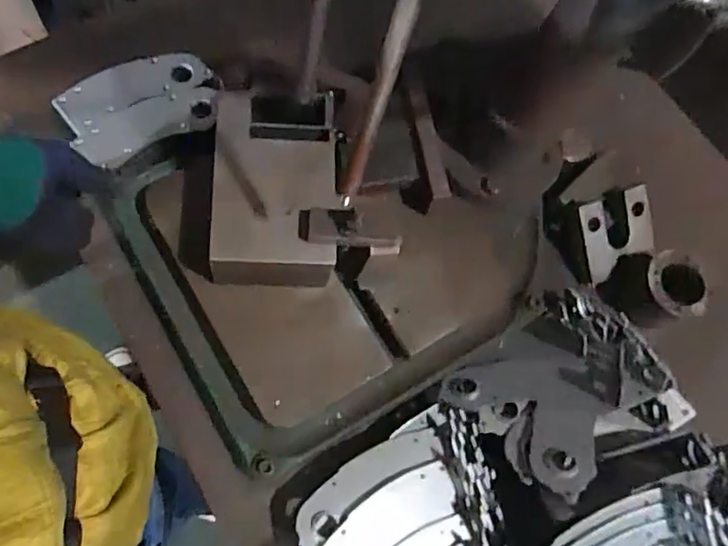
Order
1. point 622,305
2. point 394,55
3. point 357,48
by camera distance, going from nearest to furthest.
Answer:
point 394,55, point 622,305, point 357,48

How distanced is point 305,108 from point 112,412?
1.157ft

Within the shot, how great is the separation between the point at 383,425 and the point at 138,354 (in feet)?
0.933

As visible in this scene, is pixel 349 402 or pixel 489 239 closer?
pixel 349 402

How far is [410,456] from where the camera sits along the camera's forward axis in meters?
0.590

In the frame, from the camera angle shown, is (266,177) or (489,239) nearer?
(266,177)

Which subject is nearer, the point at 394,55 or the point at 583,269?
the point at 394,55

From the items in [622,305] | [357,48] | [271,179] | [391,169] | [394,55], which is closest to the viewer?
[394,55]

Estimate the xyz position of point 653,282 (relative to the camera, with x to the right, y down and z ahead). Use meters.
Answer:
(0.313, 0.010, 0.679)

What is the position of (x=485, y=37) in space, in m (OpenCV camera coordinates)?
(0.155, -0.309, 0.776)

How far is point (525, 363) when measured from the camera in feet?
2.108

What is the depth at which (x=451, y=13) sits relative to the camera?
0.747 metres

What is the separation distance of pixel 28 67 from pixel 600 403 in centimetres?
74.9

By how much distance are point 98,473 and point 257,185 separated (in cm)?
29.8

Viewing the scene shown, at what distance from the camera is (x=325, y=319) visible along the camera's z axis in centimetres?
57.4

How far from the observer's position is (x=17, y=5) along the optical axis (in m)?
0.974

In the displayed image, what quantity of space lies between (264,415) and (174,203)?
0.814 feet

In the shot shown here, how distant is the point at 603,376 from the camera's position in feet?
2.022

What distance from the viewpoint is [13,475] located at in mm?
231

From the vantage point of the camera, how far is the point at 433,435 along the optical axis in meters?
0.605

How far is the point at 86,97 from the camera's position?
0.625m

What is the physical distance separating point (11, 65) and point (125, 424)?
20.10 inches

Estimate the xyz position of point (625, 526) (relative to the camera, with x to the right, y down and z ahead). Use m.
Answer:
(0.218, 0.215, 0.523)
